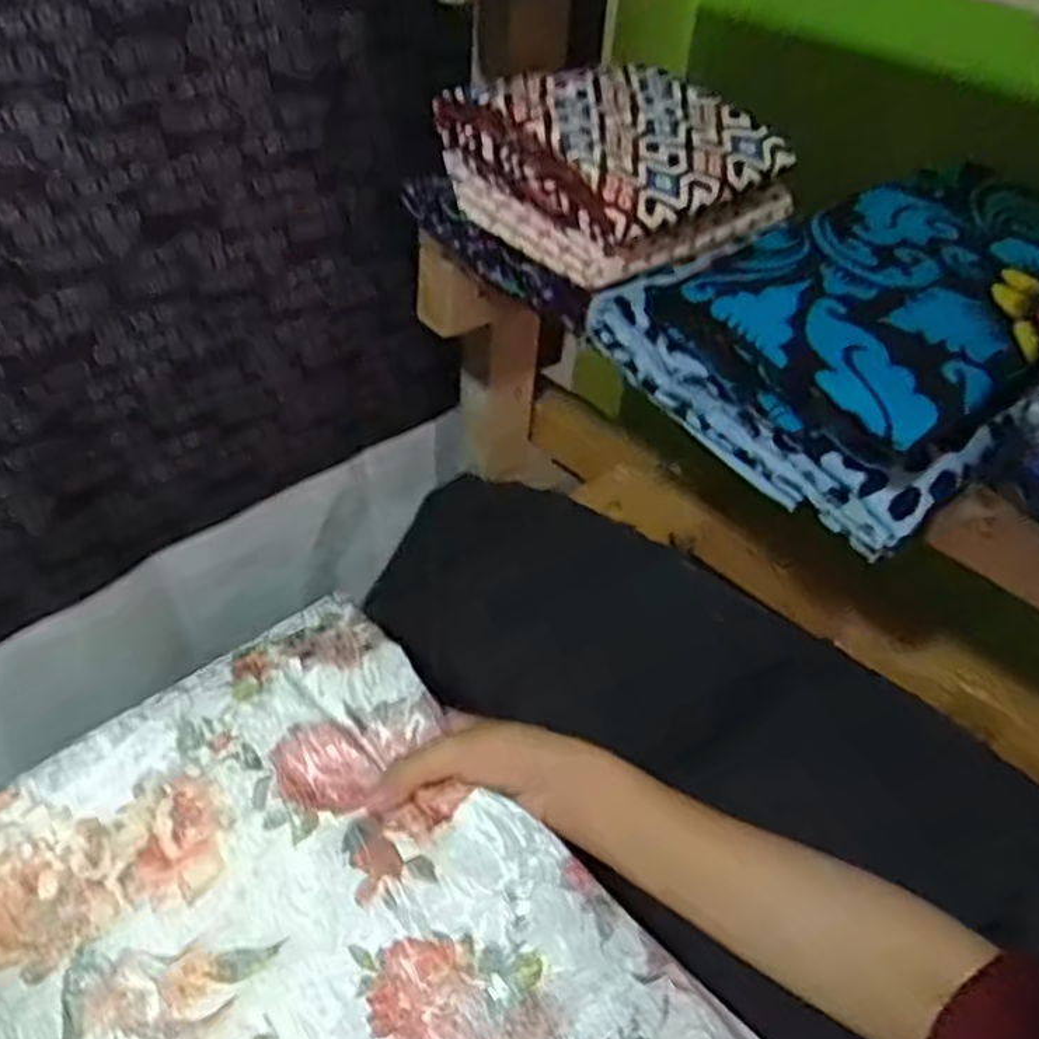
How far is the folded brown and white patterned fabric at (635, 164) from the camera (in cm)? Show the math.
Edges: (458, 209), (783, 138)
Real span ≈ 21.2 cm
Apparent span = √((783 − 458)² + (209 − 138)²) = 333 px
Focal length ≈ 890 px
Depth = focal length × real span / apparent span = 890 × 21.2 / 333 = 56.7 cm
